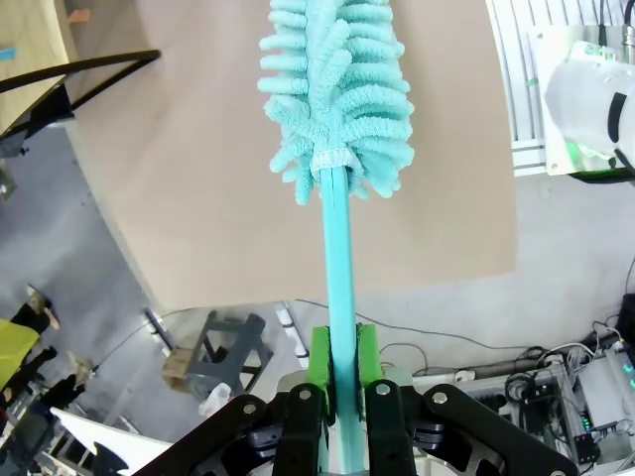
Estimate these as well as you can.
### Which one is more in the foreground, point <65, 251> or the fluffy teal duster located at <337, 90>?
fluffy teal duster located at <337, 90>

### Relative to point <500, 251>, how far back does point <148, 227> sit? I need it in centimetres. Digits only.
9.0

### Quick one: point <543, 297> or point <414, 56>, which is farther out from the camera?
point <543, 297>

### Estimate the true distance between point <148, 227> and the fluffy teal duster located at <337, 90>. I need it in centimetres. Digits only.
50.0

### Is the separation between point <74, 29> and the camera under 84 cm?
yes

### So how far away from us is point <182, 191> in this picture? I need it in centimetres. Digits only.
48.8

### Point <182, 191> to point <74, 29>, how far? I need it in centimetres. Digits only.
32.3

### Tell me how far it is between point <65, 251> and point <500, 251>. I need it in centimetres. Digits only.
233.7

